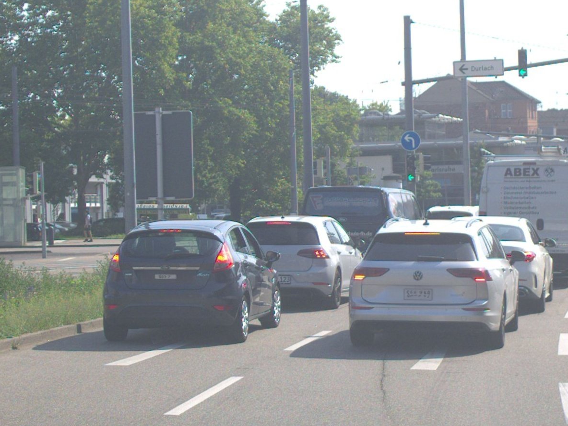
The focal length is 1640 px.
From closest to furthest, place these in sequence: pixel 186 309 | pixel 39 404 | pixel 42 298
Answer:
pixel 39 404 < pixel 186 309 < pixel 42 298

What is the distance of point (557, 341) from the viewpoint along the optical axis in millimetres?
19560

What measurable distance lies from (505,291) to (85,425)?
285 inches

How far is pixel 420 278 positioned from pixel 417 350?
3.23 ft

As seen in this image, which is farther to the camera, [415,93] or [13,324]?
[415,93]

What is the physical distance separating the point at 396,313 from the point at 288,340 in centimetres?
232

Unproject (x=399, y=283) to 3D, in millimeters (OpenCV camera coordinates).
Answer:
(1249, 756, 17774)

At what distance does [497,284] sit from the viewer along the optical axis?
17.7 metres

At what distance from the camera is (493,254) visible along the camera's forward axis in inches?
714

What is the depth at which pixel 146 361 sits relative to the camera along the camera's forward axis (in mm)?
16778

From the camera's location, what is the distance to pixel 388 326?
702 inches

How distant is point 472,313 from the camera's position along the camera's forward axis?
57.5 feet

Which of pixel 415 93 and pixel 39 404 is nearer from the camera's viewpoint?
pixel 39 404

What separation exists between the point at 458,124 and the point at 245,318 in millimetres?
30871

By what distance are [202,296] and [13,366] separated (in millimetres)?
3139

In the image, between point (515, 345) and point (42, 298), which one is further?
point (42, 298)

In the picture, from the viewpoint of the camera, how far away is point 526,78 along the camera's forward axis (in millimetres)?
48846

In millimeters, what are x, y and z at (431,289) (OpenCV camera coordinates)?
(1576, 810, 17528)

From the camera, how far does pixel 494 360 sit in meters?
17.2

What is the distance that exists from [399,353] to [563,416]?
5176 mm

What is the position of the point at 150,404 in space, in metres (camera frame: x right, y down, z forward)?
(-1.06, 1.50, 13.01)

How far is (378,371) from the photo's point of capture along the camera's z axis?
1592cm

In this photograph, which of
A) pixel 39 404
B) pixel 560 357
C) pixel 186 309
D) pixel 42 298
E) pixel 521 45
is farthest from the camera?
pixel 521 45
